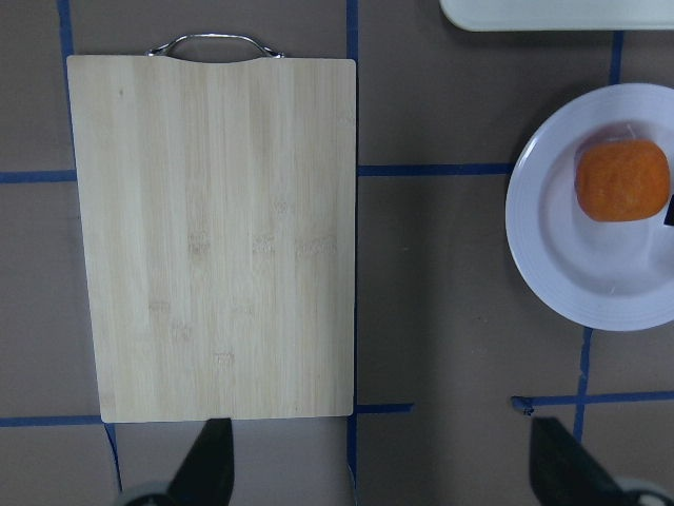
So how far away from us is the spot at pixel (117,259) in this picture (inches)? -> About 17.3 in
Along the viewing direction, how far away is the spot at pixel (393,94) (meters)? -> About 0.436 m
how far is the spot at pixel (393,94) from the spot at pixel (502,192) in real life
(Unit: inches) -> About 5.5 in
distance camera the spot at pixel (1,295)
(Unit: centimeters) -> About 45.0 cm
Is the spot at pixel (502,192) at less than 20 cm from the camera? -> No
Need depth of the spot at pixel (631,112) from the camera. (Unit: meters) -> About 0.428 m
